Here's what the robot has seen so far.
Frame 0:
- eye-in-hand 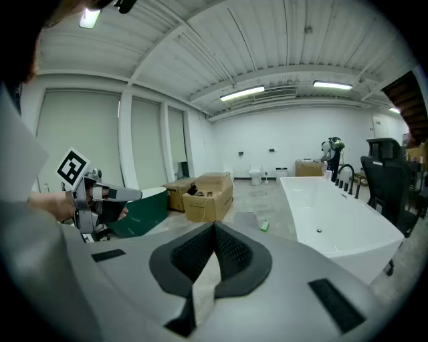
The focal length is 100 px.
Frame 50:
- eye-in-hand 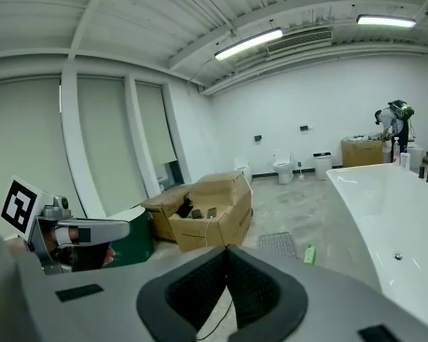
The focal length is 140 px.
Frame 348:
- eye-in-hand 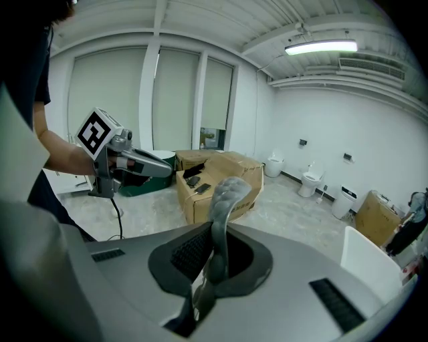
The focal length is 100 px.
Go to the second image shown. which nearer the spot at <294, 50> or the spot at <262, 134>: spot at <294, 50>
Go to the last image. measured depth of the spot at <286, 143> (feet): 7.8
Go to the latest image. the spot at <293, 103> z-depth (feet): 6.4
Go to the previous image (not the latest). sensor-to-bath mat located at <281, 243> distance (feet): 3.7
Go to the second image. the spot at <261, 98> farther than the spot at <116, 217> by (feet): 5.2
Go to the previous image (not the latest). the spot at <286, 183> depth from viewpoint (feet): 8.5
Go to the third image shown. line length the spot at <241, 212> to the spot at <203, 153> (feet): 3.5
